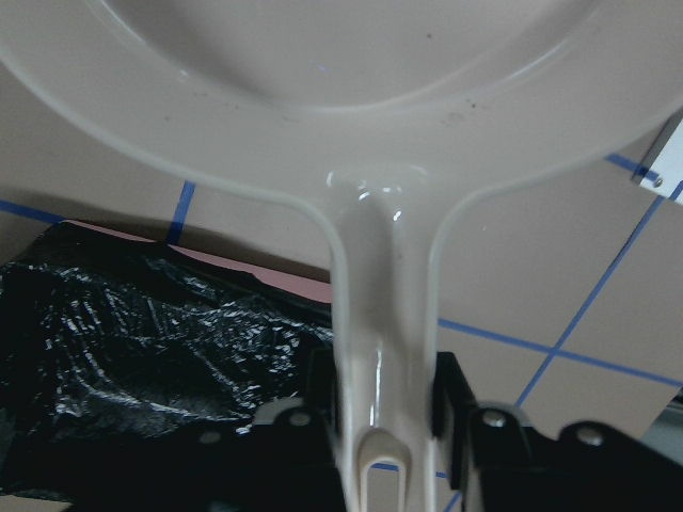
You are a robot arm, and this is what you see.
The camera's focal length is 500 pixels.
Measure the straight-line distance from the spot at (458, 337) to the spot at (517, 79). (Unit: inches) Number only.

17.4

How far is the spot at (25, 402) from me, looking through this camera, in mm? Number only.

444

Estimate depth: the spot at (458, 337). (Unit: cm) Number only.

58.4

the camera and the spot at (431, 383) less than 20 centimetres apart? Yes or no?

yes

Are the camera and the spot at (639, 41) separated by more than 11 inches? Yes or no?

no

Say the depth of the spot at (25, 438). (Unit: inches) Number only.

17.6

